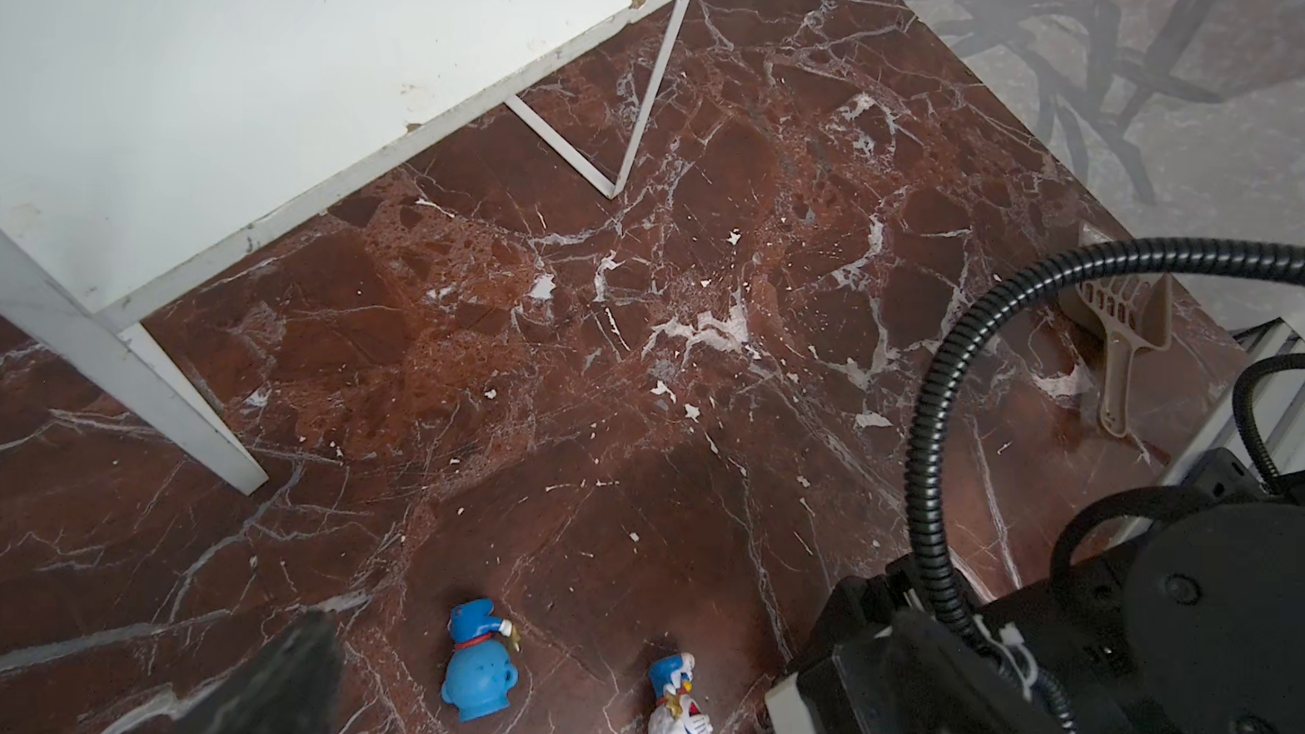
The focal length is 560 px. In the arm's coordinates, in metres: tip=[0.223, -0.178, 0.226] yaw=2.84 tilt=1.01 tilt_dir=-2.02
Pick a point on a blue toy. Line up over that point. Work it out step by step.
Blue toy: at (479, 670)
Where the gripper would land: (509, 663)
Gap right in the image ≈ -0.014 m
Gap up in the image ≈ -0.003 m
Image right, in the arm's axes = (cos(yaw), sin(yaw)) = (cos(2.84), sin(2.84)) = (-0.955, 0.297)
Image up, in the arm's axes = (-sin(yaw), cos(yaw)) = (-0.297, -0.955)
Move = gap right × image right + gap up × image up = -0.014 × (-0.955, 0.297) + (-0.003) × (-0.297, -0.955) = (0.014, -0.001) m
Goal = tip + move = (0.223, -0.178) + (0.014, -0.001) = (0.237, -0.179) m
Length of the move = √(0.014² + (-0.001)²) = 0.014 m
Lined up before moving (within 0.02 m)? 0.014 < 0.02, so yes
